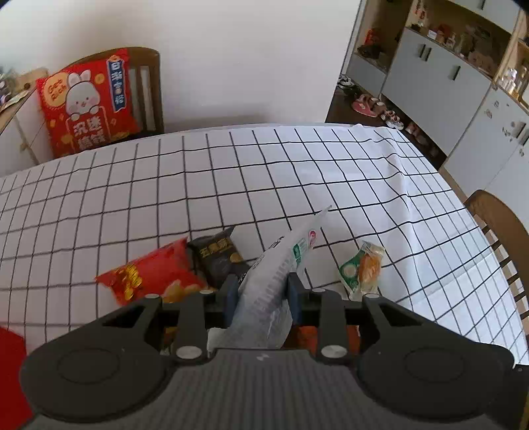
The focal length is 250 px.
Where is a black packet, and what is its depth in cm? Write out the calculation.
Position in the image: (219, 259)
Edges: (200, 267), (238, 252)
Span in the image = sqrt((238 - 200)^2 + (267 - 252)^2) = 41 px
Real span: about 3.9 cm
Depth = focal length * real span / span in the image = 250 * 3.9 / 41 = 23.8 cm
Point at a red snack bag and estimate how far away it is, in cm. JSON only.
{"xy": [162, 272], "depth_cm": 18.1}
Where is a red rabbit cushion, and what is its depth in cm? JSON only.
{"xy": [85, 100], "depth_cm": 58.4}
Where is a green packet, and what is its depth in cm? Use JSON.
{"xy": [359, 274], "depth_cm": 23.2}
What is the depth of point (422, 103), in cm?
163.8
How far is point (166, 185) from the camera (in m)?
0.303
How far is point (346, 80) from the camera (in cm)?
226.4
